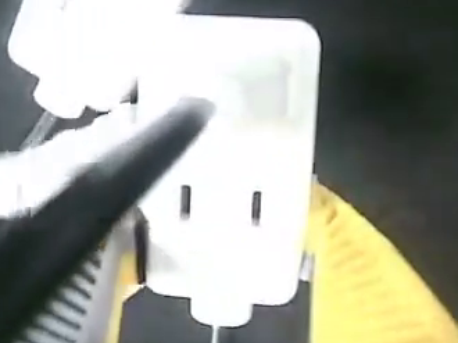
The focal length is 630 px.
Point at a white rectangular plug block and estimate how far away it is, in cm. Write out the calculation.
Position in the image: (225, 214)
Edges: (214, 323), (232, 17)
Size in the image = √((232 - 214)² + (323 - 17)²) = 307 px
Actual size ≈ 5.8 cm
Distance = focal length · actual size / size in the image = 630 · 5.8 / 307 = 11.9 cm
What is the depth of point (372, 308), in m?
0.095
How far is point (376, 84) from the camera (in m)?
0.147
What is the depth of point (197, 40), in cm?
10.9
